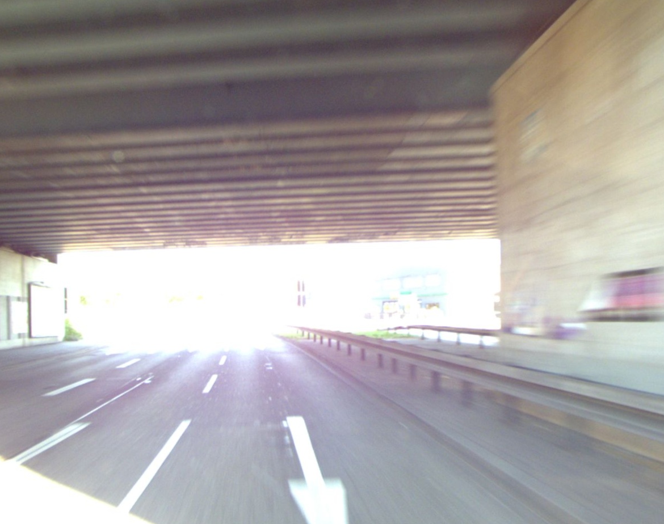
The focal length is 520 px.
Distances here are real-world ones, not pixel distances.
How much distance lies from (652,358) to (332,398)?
620 centimetres

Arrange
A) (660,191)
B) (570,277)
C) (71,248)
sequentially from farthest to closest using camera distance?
(71,248) > (570,277) > (660,191)

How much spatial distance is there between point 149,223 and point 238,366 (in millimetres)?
7015

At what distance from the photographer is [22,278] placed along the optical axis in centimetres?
2324

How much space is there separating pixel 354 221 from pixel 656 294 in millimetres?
15128

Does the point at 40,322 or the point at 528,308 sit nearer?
the point at 528,308

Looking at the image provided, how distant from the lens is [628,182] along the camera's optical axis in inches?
209

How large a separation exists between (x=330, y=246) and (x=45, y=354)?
14.4m

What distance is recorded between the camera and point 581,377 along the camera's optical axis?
5.79 m

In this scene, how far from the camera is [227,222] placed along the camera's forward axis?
19.3 metres

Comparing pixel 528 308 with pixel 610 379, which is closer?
pixel 610 379

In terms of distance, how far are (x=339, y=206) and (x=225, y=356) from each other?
7.37m

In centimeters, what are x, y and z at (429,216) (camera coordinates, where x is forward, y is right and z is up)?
(1937, 321, 155)

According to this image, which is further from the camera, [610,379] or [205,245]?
[205,245]

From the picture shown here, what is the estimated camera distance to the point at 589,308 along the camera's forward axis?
227 inches

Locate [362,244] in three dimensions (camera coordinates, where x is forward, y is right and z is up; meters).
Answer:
(26.70, 1.25, 0.79)

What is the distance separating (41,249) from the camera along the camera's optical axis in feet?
80.8

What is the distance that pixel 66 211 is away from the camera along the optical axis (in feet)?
52.9

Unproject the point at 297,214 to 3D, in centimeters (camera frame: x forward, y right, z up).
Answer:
(1823, -142, 161)

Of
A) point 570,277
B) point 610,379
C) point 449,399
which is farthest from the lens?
point 449,399

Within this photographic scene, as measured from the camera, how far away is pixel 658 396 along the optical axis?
15.8ft

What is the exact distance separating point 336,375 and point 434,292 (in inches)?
2221

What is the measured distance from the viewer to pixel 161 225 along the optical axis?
1932cm
